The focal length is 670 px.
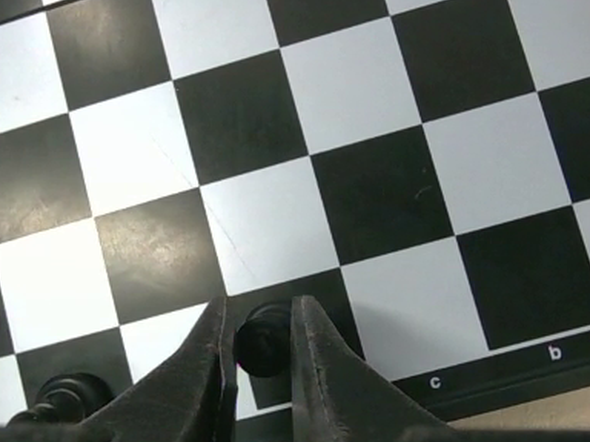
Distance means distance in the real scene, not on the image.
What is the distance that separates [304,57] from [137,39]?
4.8cm

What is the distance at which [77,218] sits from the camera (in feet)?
0.612

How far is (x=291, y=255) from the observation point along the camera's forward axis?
0.181 meters

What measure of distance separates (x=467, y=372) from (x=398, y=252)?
0.036 metres

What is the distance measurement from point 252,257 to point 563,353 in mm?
85

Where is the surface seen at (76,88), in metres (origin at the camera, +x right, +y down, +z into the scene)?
(-0.063, -0.038, 0.191)

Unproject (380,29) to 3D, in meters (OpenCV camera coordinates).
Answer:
(0.023, -0.052, 0.186)

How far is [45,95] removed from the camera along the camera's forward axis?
191mm

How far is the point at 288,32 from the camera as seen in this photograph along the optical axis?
188 millimetres

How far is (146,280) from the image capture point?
18.3 cm

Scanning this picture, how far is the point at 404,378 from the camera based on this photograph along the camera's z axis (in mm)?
176

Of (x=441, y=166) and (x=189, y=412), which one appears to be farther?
(x=441, y=166)

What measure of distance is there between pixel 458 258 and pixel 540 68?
0.183 feet

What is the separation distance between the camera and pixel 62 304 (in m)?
0.184

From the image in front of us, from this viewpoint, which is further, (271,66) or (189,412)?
(271,66)

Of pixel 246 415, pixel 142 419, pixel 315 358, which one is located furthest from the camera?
pixel 246 415

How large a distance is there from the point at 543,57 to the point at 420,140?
0.040 m

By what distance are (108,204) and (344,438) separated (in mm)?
131

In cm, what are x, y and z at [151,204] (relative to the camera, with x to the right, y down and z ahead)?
(-4.0, -0.4, 18.5)

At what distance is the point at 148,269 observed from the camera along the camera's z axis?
7.23 inches

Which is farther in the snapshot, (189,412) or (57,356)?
(57,356)

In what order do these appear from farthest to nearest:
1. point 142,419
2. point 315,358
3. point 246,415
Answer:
point 246,415 > point 315,358 > point 142,419

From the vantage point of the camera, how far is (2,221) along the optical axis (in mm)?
188
